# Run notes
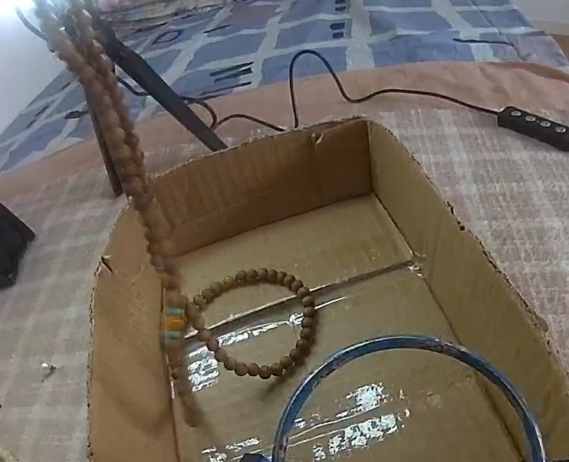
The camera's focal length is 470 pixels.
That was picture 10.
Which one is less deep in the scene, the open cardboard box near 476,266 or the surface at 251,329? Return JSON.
{"value": "open cardboard box near 476,266"}
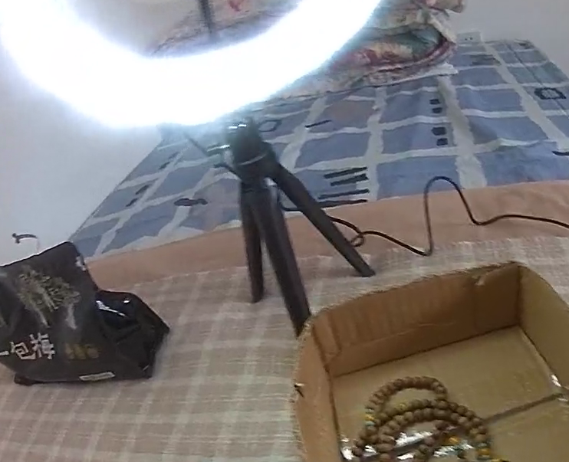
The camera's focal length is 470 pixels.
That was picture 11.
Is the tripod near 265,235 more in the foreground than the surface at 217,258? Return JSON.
{"value": true}
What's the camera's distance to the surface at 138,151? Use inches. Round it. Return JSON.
{"value_in": 45}
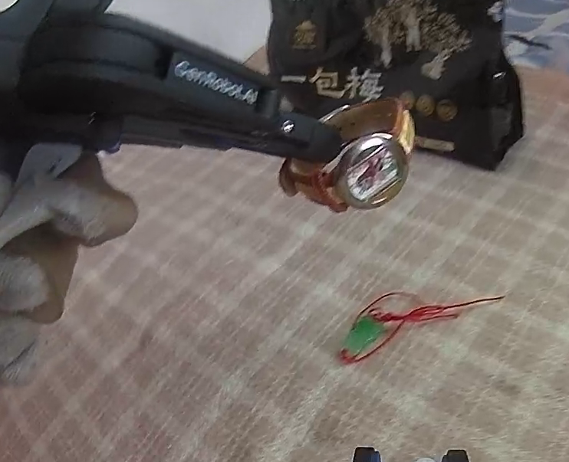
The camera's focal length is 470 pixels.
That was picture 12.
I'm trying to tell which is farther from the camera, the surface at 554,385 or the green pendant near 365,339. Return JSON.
{"value": "green pendant near 365,339"}
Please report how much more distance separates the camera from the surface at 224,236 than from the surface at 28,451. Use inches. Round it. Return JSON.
{"value_in": 4}
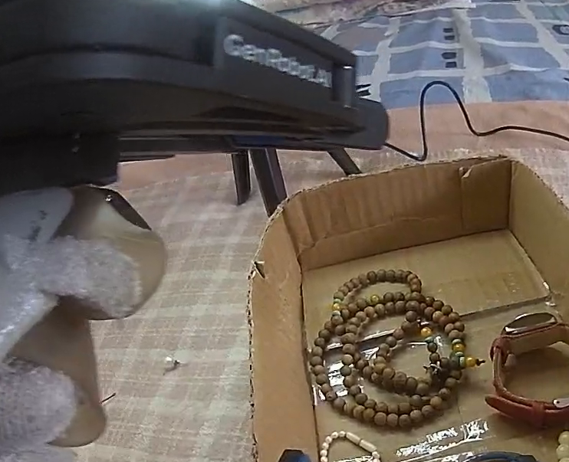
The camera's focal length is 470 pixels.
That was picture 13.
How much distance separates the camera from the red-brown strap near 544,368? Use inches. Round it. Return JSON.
{"value_in": 8}
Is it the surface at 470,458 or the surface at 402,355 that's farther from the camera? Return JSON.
{"value": "surface at 402,355"}
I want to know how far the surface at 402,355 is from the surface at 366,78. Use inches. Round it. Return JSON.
{"value_in": 21}
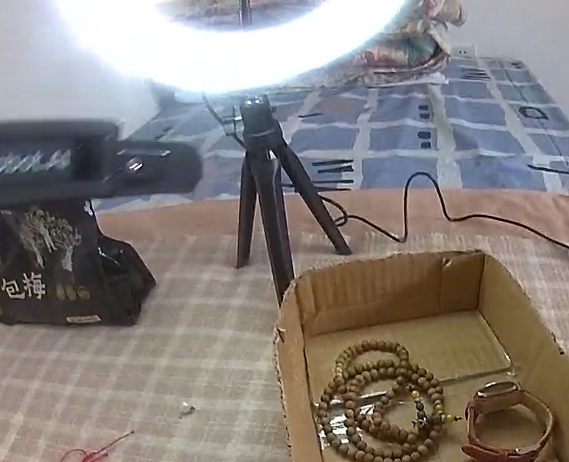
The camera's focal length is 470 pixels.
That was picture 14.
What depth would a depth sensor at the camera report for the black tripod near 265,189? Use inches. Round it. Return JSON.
{"value_in": 15}
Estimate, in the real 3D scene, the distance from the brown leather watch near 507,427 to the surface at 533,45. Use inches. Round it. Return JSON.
{"value_in": 59}
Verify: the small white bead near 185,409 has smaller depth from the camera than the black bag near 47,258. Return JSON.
{"value": true}
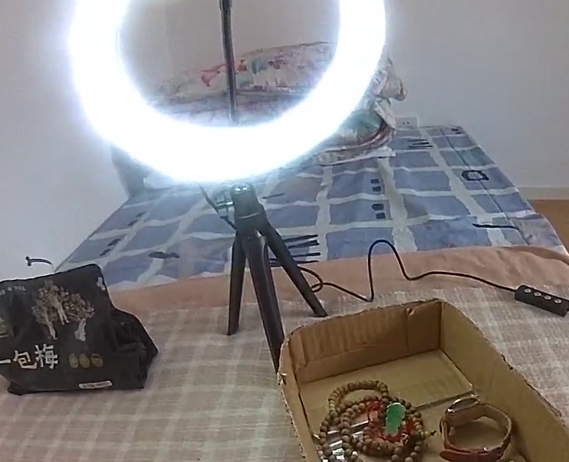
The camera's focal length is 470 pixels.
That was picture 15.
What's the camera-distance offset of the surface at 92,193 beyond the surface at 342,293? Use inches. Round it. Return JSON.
{"value_in": 22}
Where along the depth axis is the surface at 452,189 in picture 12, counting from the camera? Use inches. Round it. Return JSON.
{"value_in": 13}
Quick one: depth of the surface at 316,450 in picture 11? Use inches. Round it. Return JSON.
{"value_in": 10}
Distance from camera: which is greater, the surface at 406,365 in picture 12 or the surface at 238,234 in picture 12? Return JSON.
{"value": "surface at 238,234 in picture 12"}
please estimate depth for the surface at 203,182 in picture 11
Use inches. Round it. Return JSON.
{"value_in": 32}
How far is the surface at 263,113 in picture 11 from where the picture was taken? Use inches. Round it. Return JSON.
{"value_in": 44}
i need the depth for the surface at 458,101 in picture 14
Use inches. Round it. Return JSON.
{"value_in": 38}
